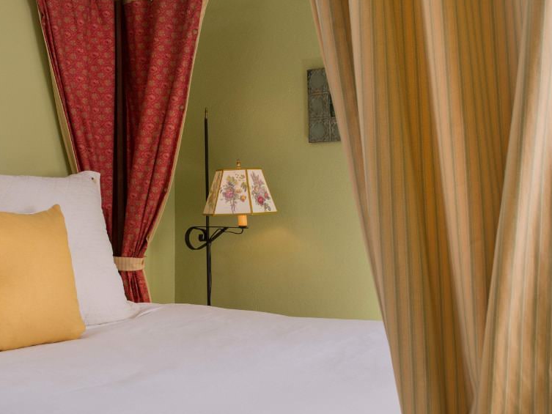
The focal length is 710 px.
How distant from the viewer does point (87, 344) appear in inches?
84.9

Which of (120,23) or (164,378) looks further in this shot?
(120,23)

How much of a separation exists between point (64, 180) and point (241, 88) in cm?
131

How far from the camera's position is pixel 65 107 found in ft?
10.7

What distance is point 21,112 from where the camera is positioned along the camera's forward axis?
315 cm

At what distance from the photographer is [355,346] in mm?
2112

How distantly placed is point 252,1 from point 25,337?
2.37m

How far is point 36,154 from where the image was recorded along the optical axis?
3.22 m

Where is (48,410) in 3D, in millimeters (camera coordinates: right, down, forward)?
(-471, 423, 1422)

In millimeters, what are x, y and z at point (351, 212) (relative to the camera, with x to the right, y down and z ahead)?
(363, 27, 3561)

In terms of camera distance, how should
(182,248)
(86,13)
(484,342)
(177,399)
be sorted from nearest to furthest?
(484,342)
(177,399)
(86,13)
(182,248)

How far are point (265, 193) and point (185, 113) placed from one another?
22.8 inches

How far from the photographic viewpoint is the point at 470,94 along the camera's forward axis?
2.51 ft

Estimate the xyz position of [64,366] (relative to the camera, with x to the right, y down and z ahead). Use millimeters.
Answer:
(-556, 420, 1807)

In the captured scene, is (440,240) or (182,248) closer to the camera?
(440,240)

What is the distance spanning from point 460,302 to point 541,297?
0.08 m

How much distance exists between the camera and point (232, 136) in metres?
3.90

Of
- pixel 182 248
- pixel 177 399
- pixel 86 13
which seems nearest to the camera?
pixel 177 399

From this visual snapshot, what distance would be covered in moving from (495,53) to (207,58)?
3.33 meters

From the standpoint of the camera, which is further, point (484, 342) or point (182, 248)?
point (182, 248)

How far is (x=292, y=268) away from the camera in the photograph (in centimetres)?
375

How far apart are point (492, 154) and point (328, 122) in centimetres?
287

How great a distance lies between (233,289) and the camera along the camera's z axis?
3912 mm
